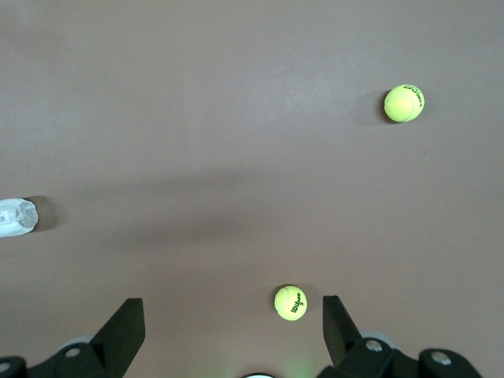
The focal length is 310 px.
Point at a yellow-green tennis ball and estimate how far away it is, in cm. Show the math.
Location: (405, 101)
Edges: (404, 84), (404, 121)
Size in the image = 121 - 84 = 37 px
Real size ≈ 6.6 cm
Depth = focal length * real size / size in the image = 310 * 6.6 / 37 = 55.3 cm
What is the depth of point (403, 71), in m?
0.581
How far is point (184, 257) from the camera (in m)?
0.665
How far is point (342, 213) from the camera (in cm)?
64.1
